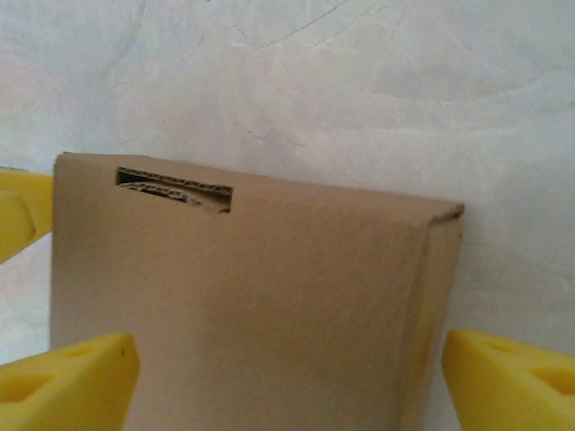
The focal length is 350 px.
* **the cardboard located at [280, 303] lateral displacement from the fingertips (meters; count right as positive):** -0.002
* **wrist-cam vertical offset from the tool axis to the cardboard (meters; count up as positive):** 0.009
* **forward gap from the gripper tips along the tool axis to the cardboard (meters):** 0.008
